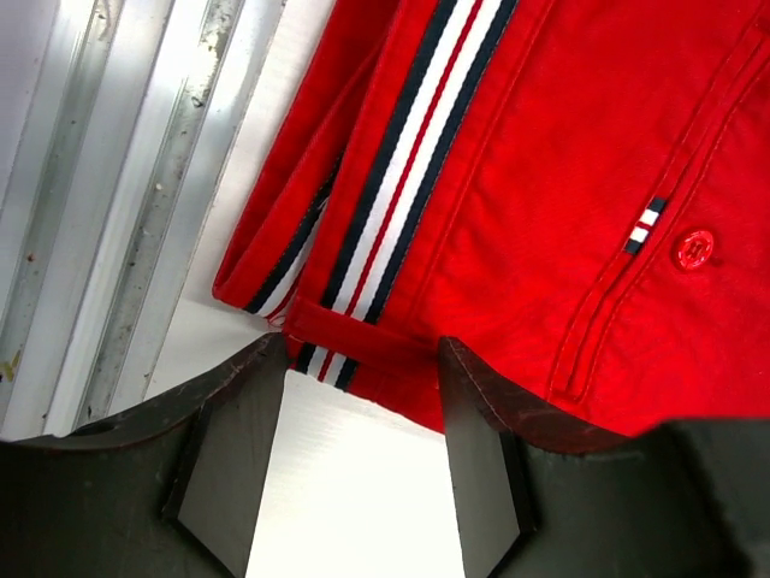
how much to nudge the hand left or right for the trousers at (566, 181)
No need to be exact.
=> The side offset from the fingertips to the trousers at (566, 181) works out to 7 centimetres right.
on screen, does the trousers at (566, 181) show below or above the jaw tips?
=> The trousers at (566, 181) appears above the jaw tips in the 2D image.
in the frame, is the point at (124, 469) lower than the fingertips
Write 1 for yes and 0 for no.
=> 1.
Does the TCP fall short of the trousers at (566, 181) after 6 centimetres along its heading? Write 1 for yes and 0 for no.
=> 0
